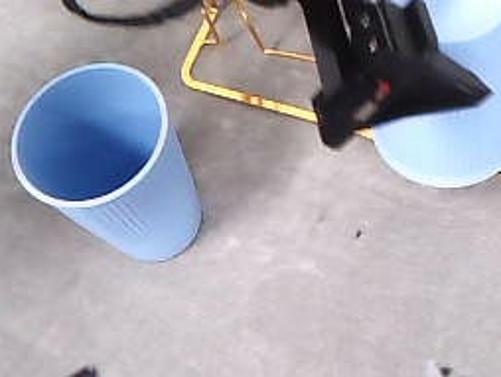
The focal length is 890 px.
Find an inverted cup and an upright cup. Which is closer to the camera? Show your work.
Inverted cup: at (488, 129), depth ≈ 42.9 cm
Upright cup: at (105, 158), depth ≈ 51.9 cm
Depths: 42.9 < 51.9
Closer: inverted cup
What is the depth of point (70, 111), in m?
0.48
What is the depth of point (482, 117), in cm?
42.0
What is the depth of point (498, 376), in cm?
46.3
